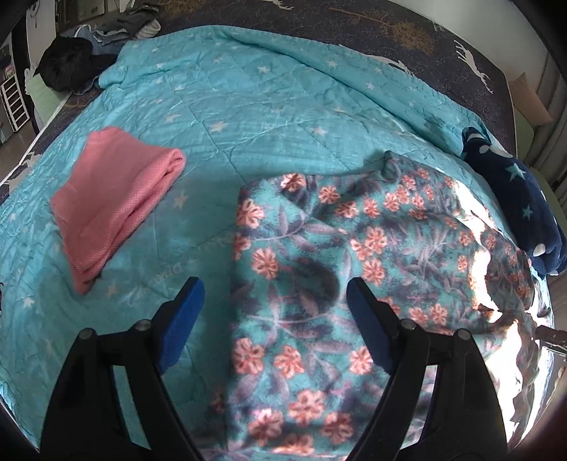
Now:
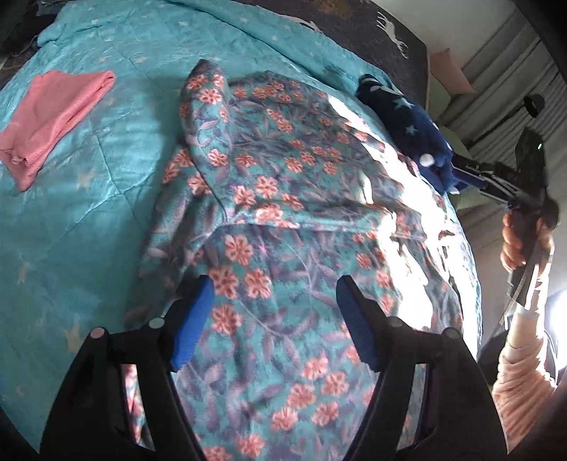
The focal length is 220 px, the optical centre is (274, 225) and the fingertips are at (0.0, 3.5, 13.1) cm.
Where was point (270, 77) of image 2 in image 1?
[398, 167]
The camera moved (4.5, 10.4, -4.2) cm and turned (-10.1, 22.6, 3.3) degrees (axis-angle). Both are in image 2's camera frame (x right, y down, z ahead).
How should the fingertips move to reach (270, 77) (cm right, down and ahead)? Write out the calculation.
Same point in image 1: (398, 167)
Lens distortion: too large to triangulate
Depth by eye ≈ 24.9 cm
Right of the camera ≈ -0.6 cm
Down from the camera ≈ -20.1 cm
From the fingertips = (right, down, depth) − fingertips = (-0.6, -20.1, 24.9) − (0.0, 3.5, 13.1) = (-0.6, -23.6, 11.8) cm
Would closing now pinch that exact spot? no
